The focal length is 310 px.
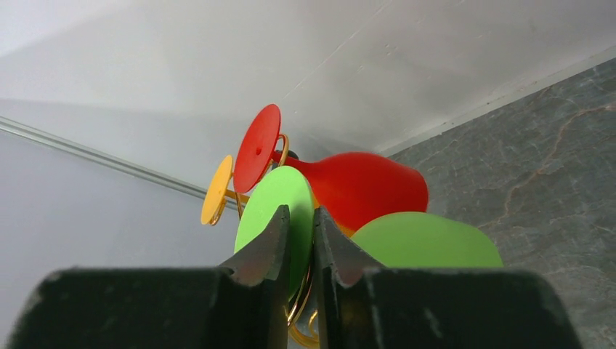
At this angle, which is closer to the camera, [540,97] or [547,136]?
[547,136]

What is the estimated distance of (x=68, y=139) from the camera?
0.891 meters

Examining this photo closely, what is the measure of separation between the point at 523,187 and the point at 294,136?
436 millimetres

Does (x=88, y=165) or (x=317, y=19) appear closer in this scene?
(x=317, y=19)

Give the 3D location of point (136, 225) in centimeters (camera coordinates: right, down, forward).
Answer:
(-52.1, 15.2, 96.0)

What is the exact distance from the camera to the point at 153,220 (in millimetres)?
989

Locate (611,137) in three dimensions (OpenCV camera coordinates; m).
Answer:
(0.336, -0.042, 0.344)

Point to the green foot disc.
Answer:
[272,203]

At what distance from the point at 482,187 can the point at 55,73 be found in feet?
2.661

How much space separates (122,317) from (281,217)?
0.092m

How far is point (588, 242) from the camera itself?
32.6 cm

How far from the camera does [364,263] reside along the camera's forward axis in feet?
0.265

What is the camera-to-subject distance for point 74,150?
90.5 centimetres

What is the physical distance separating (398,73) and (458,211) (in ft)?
0.752

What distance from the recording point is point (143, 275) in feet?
0.113

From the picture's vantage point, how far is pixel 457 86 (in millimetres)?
488

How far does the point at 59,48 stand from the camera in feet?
1.844

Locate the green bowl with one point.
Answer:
(428, 240)

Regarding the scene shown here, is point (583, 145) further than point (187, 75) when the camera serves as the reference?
No
